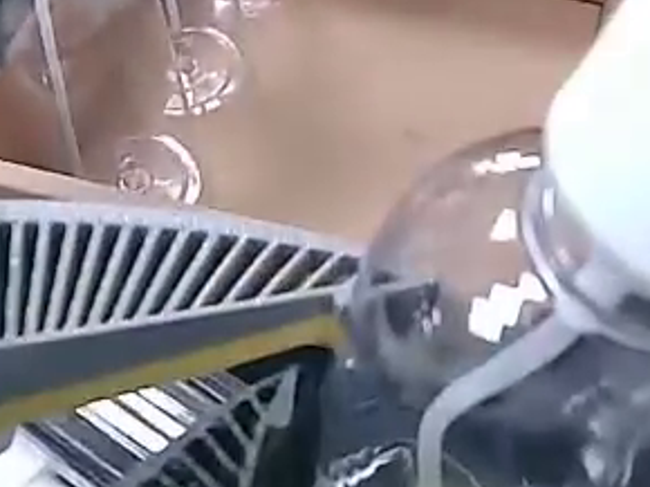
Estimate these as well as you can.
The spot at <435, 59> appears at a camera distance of 33.0 cm.
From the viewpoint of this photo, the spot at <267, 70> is 32.8 cm away.
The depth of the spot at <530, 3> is 33.8 cm.
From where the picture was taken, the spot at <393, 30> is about 33.6 cm away.
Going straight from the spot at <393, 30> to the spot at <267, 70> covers 4.4 cm.
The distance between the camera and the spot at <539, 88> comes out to 32.5 cm.
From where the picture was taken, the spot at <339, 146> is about 31.6 cm away.
